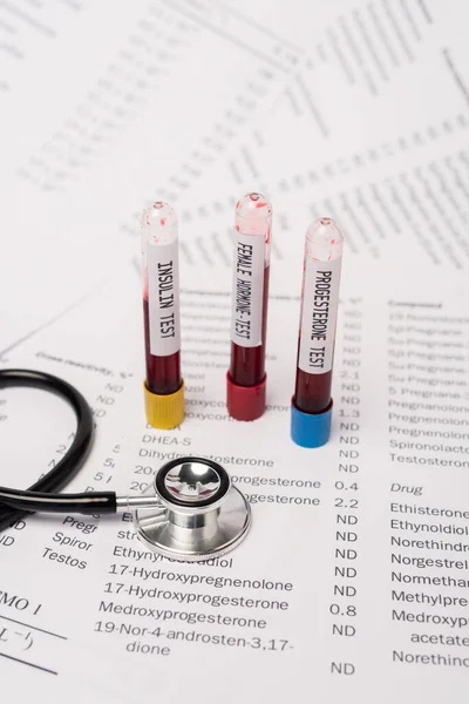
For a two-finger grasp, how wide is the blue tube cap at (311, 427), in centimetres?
1.5 cm
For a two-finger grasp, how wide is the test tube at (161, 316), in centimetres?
1.3 cm
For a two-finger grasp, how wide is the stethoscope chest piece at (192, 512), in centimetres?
4.0 cm
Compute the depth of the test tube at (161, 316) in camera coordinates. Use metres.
0.500 m
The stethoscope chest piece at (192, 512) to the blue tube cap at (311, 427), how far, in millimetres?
68 mm
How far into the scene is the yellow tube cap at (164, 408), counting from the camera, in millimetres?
521 mm
